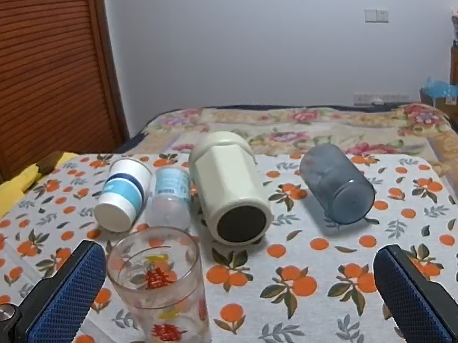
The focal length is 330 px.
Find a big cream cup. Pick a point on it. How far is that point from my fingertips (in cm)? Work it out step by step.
Where the fingertips would meet: pixel (242, 241), depth: about 12.9 cm
Big cream cup: pixel (230, 195), depth: about 33.0 cm
Forward = object depth - fingertip depth = 33.0 - 12.9 = 20.1 cm
Right of the fingertips: about -1.0 cm
Down from the fingertips: about 0.8 cm
Distance = sqrt(forward^2 + right^2 + down^2) = sqrt(20.1^2 + (-1.0)^2 + 0.8^2) = 20.1 cm
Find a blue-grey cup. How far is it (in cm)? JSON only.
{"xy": [336, 184], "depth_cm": 35.6}
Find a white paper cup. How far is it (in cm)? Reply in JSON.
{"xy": [122, 195], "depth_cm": 38.2}
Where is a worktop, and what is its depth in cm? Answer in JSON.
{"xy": [302, 329], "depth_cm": 24.6}
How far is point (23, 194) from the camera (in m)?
0.64
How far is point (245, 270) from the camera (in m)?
0.32
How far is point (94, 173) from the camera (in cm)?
54.2
